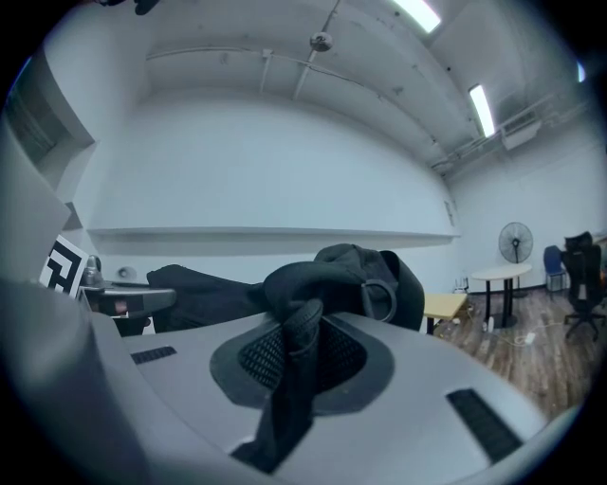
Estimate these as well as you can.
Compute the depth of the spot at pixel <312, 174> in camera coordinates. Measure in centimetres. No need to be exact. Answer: 103 centimetres
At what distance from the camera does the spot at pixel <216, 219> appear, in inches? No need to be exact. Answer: 29 inches
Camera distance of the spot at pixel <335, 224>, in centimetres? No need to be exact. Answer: 100 centimetres
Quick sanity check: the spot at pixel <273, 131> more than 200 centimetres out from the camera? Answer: No
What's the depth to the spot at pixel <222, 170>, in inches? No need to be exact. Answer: 31 inches
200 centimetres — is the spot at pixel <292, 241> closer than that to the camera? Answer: Yes
